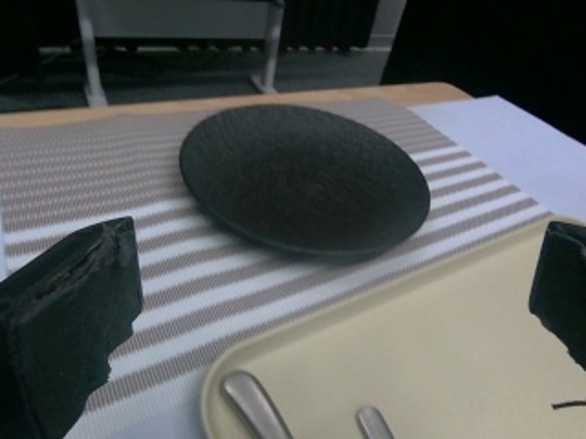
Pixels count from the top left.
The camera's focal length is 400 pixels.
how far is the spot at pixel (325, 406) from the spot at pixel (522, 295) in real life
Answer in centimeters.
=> Close to 18.3 cm.
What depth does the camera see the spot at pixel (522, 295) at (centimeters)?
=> Close to 29.2 cm.
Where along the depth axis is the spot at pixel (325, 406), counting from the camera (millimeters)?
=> Close to 203 mm.
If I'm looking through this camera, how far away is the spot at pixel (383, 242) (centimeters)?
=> Maybe 28.1 cm.
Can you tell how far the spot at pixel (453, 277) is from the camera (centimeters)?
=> Close to 29.2 cm.
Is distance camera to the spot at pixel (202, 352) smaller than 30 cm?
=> yes
